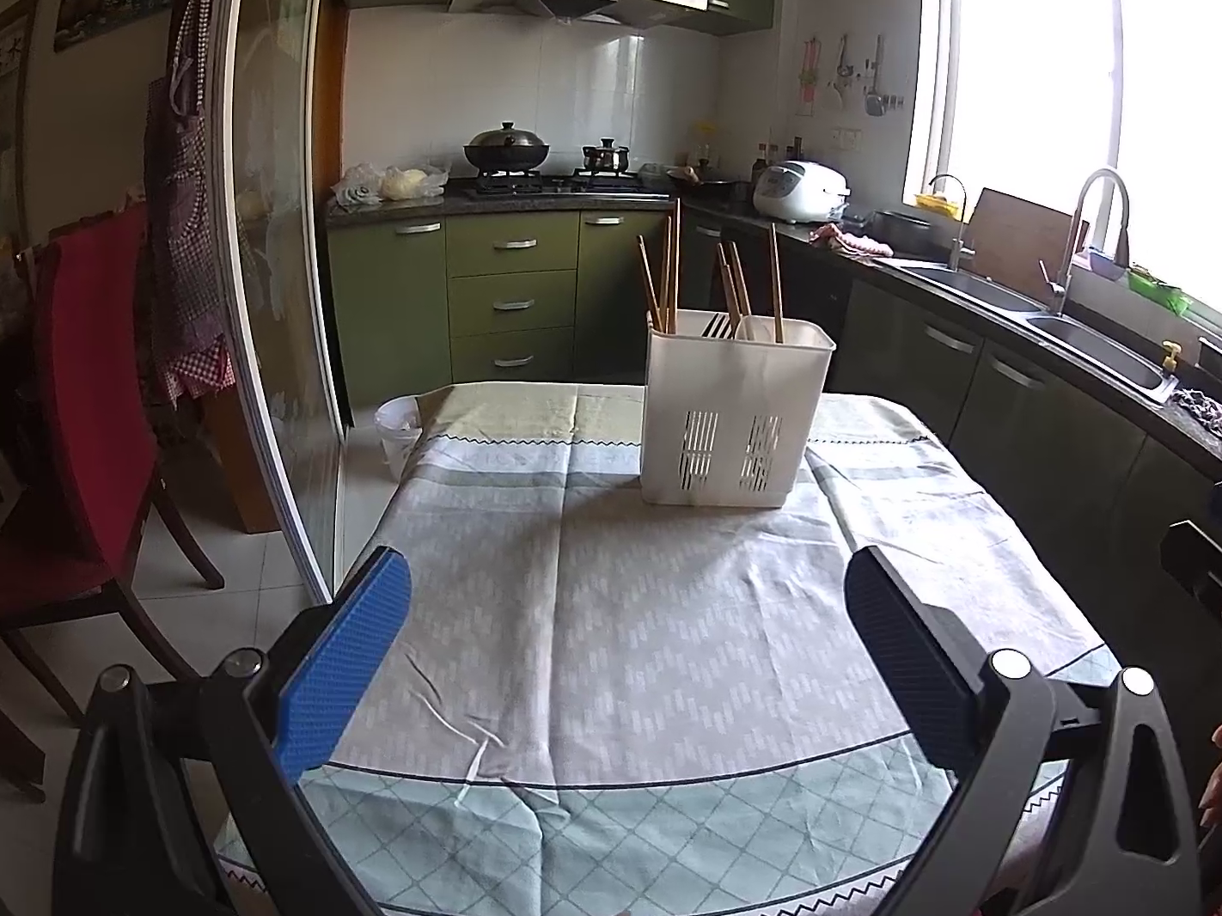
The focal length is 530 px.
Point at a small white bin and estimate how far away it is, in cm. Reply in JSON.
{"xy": [728, 407], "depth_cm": 40.8}
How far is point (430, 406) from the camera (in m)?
0.630
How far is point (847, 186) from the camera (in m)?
1.782
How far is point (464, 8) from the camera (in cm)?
161.2
